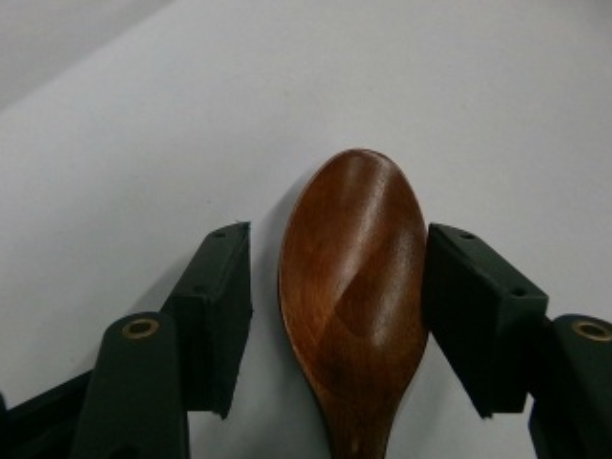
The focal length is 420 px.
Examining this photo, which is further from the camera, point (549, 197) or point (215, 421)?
point (549, 197)

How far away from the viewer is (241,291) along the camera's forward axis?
85 mm

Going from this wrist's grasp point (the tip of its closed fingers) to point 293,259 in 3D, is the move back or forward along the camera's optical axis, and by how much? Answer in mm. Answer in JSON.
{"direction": "back", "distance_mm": 19}

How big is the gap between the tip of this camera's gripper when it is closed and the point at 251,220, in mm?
28

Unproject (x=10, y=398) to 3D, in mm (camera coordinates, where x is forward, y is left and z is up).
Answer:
(91, 65, -38)

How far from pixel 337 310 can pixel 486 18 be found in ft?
0.564

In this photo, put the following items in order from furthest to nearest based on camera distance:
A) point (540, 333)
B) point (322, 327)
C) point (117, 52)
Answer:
point (117, 52)
point (322, 327)
point (540, 333)

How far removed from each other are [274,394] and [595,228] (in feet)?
0.415

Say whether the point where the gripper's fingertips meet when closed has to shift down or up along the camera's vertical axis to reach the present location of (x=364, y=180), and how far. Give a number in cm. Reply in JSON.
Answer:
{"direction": "up", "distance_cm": 2.0}

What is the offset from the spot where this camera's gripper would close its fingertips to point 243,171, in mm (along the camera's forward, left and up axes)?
(16, 28, 26)

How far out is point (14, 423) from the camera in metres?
0.055

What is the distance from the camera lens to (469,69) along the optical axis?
0.567 ft

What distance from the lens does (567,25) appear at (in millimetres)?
202

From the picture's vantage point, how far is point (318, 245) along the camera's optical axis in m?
0.096

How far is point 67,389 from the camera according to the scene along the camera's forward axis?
60 millimetres

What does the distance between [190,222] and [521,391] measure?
89 millimetres

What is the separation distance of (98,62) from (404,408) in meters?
0.143

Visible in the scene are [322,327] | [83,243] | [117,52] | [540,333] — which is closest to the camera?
[540,333]

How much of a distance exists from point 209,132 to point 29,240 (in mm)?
59

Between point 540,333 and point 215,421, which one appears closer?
point 540,333

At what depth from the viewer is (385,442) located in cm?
8.3

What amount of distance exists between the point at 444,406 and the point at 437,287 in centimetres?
4.0

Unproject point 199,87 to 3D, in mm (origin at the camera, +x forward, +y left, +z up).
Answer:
(141, 36, 49)

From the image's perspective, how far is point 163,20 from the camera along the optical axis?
152 mm

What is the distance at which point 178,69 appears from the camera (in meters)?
0.143

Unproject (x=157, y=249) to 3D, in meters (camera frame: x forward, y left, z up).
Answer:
(0.113, 0.040, -0.005)

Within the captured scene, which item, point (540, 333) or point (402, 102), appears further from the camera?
point (402, 102)
